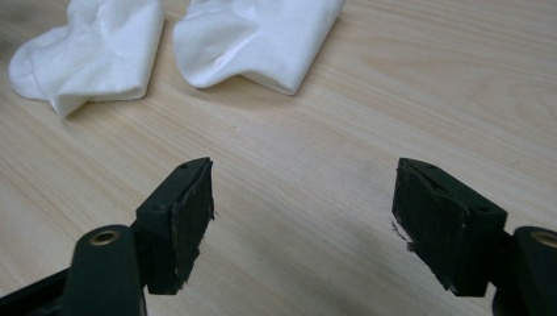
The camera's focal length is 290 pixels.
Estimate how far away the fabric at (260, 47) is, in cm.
16.5
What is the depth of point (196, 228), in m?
0.077
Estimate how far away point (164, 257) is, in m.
0.064
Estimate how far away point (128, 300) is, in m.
0.047
